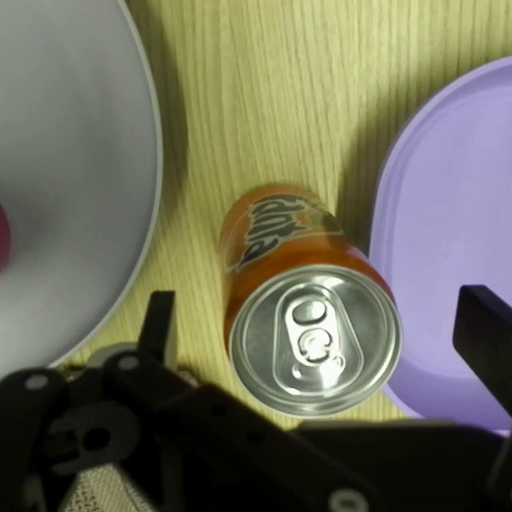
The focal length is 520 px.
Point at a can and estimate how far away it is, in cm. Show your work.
Location: (310, 318)
Endpoints: (224, 324), (377, 273)
Apparent size = sqrt((377 - 224)^2 + (324 - 273)^2) = 161 px
Actual size: about 4.9 cm
Distance from the camera = focal length * actual size / apparent size = 520 * 4.9 / 161 = 15.8 cm
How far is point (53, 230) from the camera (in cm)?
24.9
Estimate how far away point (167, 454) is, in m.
0.096
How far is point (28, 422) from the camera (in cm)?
9.6
